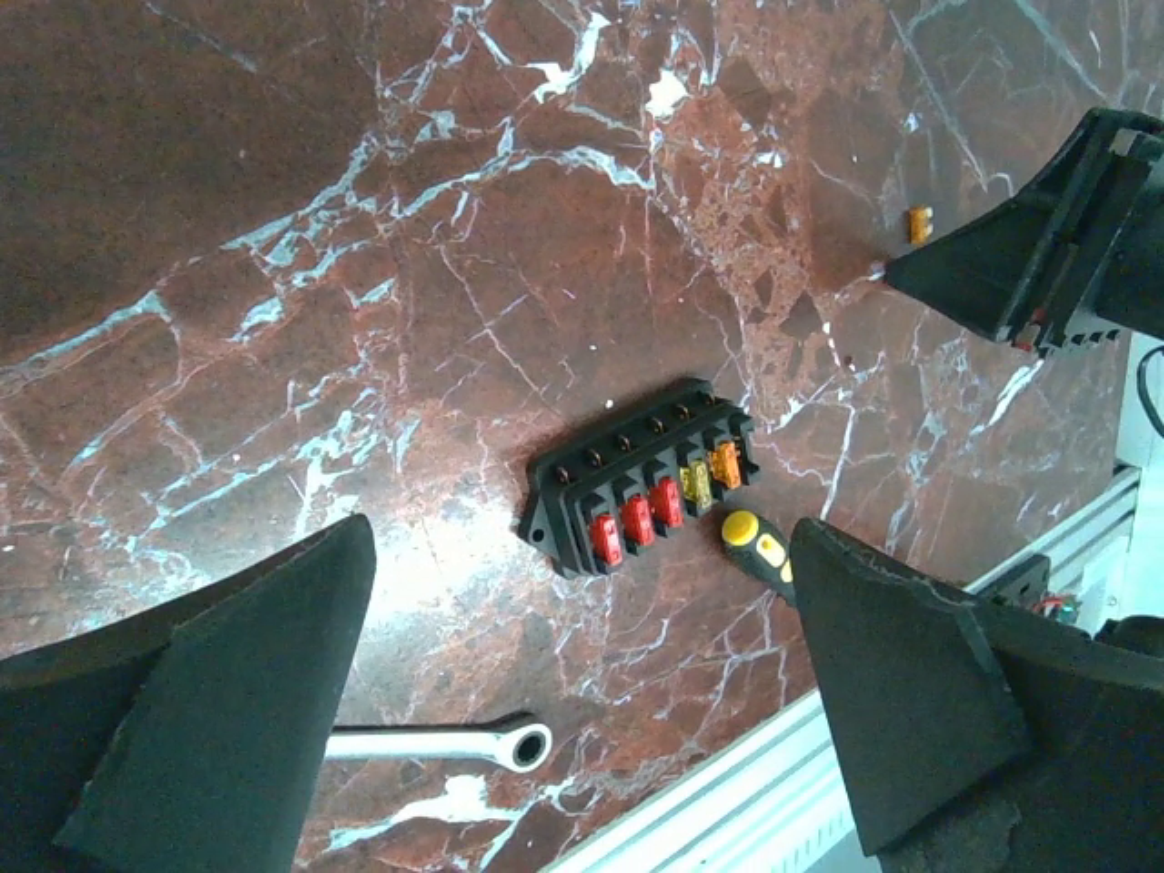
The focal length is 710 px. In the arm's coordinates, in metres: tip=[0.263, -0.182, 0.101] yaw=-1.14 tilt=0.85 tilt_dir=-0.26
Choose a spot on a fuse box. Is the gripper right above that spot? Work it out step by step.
Fuse box: at (657, 462)
Going straight down, the gripper lands at: (376, 426)
Offset right in the picture ≈ 0.096 m
Offset up in the picture ≈ -0.022 m
Picture right, in the arm's axes = (cos(yaw), sin(yaw)) = (cos(-1.14), sin(-1.14)) = (0.418, -0.909)
Picture up, in the arm's axes = (-sin(yaw), cos(yaw)) = (0.909, 0.418)
Move = offset right * picture right + offset up * picture up = 0.096 * (0.418, -0.909) + (-0.022) * (0.909, 0.418) = (0.020, -0.096) m
Goal = tip + move = (0.263, -0.182) + (0.020, -0.096) = (0.283, -0.278) m
Length of the move = sqrt(0.020^2 + (-0.096)^2) = 0.098 m
Lined up (within 0.02 m)? 0.098 >= 0.02, so no
